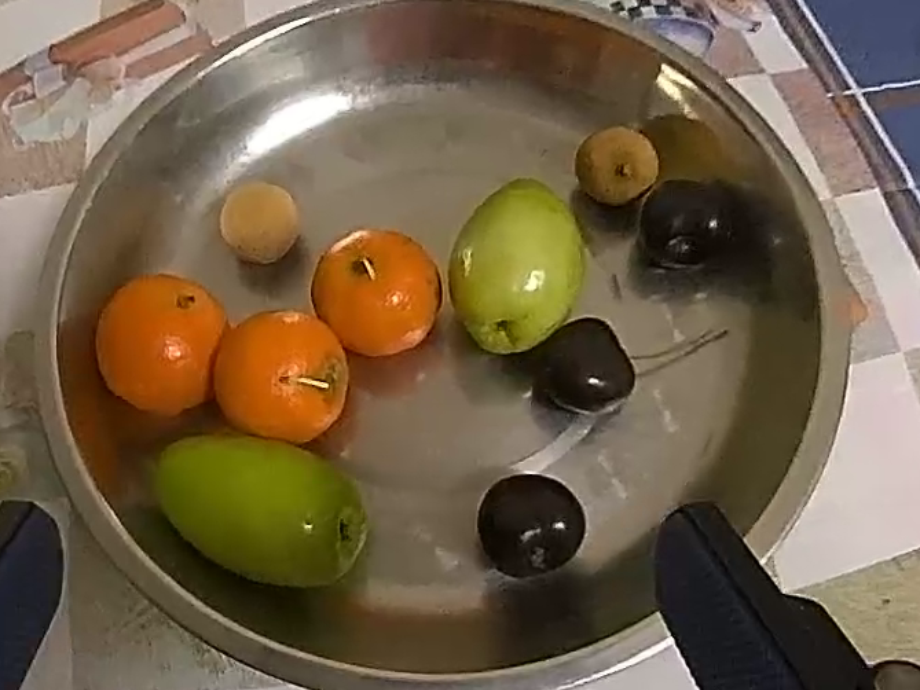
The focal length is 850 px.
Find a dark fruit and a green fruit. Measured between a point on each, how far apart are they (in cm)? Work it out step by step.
Dark fruit: at (528, 516), depth ≈ 20.3 cm
Green fruit: at (268, 509), depth ≈ 20.0 cm
Offset in the image plane ≈ 6.5 cm
Depth offset = 20.3 - 20.0 = 0.3 cm
Straight-line distance = √(offset in the image plane² + depth offset²) = √(6.5² + 0.3²) = 6.5 cm
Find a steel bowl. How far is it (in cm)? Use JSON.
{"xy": [391, 106], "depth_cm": 30.0}
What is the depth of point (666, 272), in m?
0.254
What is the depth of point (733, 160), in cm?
24.7
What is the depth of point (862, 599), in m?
0.193
